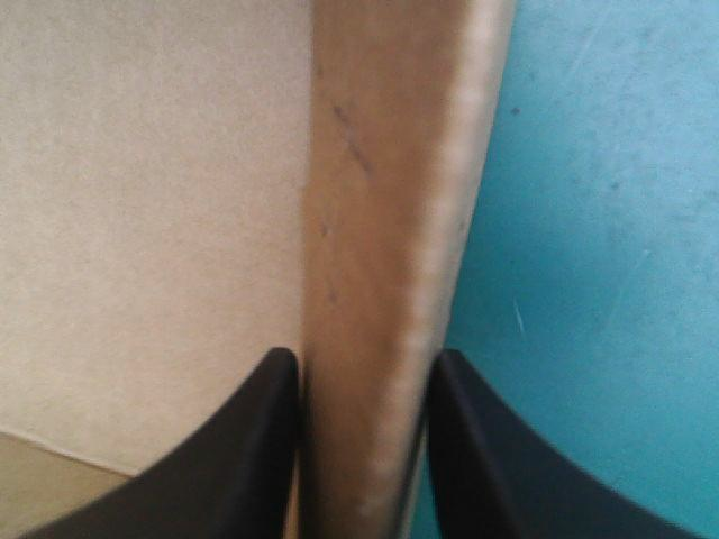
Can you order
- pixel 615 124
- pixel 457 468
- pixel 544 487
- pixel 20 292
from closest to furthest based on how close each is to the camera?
1. pixel 544 487
2. pixel 457 468
3. pixel 615 124
4. pixel 20 292

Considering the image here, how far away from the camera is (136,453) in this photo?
19.1 cm

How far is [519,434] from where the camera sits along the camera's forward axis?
86 millimetres

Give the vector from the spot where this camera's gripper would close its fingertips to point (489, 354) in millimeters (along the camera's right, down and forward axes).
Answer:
(37, 0, 38)

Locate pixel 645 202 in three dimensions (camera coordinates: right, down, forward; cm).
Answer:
(7.3, -1.0, 14.2)

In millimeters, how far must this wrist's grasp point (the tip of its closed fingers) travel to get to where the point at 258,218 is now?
65

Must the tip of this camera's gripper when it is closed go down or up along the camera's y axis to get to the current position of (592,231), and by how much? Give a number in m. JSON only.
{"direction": "up", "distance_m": 0.035}

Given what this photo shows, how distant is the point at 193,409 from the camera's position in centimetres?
18.2

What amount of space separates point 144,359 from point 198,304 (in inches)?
1.14

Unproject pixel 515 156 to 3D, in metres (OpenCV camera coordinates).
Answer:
(0.042, -0.023, 0.148)

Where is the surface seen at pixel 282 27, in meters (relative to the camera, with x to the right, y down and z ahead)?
(-0.020, -0.058, 0.151)

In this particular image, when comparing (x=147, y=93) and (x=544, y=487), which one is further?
(x=147, y=93)

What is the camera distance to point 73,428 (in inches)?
7.72

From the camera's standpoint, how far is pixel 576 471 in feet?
0.249

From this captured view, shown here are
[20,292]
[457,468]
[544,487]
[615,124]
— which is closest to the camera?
[544,487]

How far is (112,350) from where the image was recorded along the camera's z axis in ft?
0.607

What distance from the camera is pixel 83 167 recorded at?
0.568 ft

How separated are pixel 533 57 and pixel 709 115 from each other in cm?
4.4

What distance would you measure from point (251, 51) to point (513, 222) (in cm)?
8.6

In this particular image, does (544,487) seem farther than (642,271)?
No

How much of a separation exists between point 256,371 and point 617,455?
11.1 cm

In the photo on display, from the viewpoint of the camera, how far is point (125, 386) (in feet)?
0.613

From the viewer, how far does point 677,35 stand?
133 millimetres

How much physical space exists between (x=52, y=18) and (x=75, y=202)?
5.5 centimetres

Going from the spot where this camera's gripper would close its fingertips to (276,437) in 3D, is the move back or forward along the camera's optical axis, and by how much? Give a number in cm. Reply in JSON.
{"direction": "back", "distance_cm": 2.8}

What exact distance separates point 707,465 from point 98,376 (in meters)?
0.187
